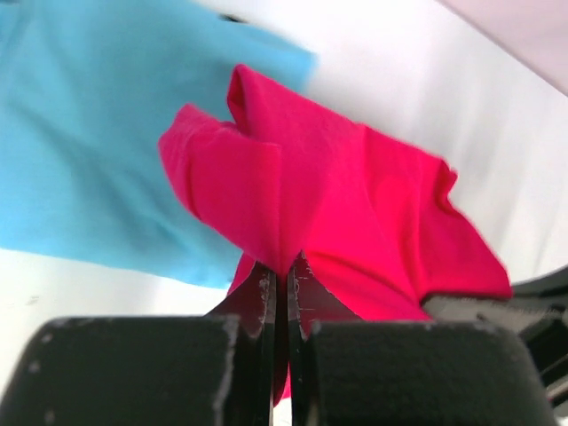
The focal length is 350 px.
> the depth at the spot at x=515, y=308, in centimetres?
About 22.4 cm from the camera.
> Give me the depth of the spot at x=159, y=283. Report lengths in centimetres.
Roughly 28.5 cm.
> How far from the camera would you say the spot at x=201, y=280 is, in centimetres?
Looks like 29.1 cm.
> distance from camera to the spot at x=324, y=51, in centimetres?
30.7 cm.
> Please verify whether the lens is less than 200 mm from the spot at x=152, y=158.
no
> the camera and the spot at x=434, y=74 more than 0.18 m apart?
yes
